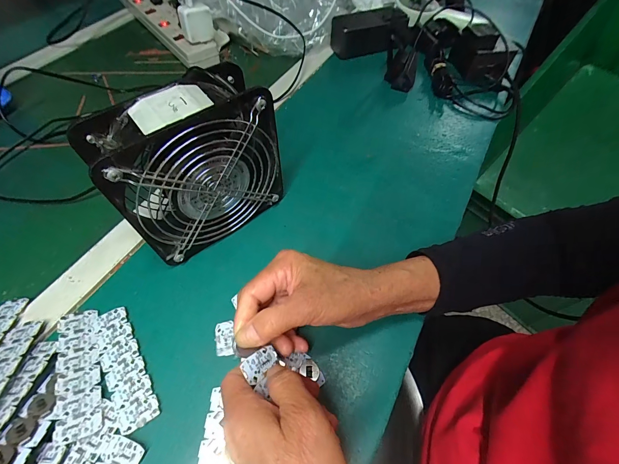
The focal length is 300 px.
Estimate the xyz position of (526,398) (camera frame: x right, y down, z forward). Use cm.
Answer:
(17.6, 13.5, 24.3)

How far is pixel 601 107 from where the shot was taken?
101.3 centimetres

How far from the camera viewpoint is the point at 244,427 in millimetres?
163

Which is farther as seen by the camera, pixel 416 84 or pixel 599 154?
pixel 599 154

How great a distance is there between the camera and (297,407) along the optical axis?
0.166 meters

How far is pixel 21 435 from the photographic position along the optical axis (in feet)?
0.707

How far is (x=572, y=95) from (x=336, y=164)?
1.135 meters

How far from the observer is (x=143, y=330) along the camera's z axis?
0.278 meters

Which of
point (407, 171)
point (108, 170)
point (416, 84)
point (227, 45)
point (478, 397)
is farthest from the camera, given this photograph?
point (227, 45)

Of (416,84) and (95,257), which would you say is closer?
(95,257)

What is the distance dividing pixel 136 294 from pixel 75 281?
0.068m

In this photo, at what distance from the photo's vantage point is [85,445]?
228mm

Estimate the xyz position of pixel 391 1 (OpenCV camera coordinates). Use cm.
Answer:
(17.7, -50.0, 64.8)

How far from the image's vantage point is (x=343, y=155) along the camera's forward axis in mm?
407

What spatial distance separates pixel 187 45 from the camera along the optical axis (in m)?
0.507

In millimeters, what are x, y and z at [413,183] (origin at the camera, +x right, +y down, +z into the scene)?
(131, -60, 376)

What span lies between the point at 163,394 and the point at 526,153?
1.294 meters

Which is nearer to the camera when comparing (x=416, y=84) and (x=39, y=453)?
(x=39, y=453)

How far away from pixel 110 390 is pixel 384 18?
63.2cm

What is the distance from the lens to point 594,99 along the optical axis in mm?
1021

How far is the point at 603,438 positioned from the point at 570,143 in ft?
4.034

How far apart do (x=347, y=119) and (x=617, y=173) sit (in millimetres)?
1130

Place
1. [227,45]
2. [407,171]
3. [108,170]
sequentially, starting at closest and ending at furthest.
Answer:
[108,170] → [407,171] → [227,45]
